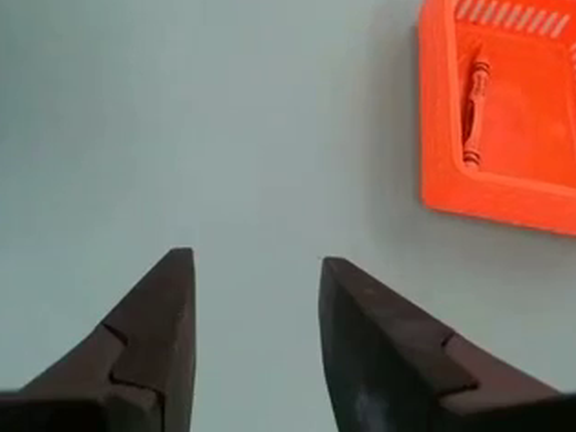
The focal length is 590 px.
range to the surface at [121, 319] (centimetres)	8
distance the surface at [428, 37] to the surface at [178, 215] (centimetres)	17
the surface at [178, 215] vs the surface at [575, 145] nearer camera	surface at [178, 215]
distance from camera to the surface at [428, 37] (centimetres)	33
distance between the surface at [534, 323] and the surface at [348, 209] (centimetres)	10
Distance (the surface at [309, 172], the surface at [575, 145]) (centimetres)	15
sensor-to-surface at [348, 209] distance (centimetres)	30
